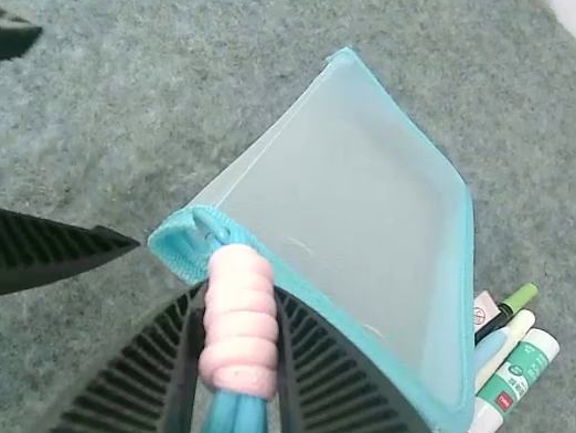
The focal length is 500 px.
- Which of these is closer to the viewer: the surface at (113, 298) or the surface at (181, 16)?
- the surface at (113, 298)
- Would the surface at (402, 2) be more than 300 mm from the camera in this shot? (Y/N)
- Y
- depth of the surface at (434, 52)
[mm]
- 383 mm
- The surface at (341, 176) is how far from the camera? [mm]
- 308 mm
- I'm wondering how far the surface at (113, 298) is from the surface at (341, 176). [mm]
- 152 mm
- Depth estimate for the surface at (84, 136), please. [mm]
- 297 mm
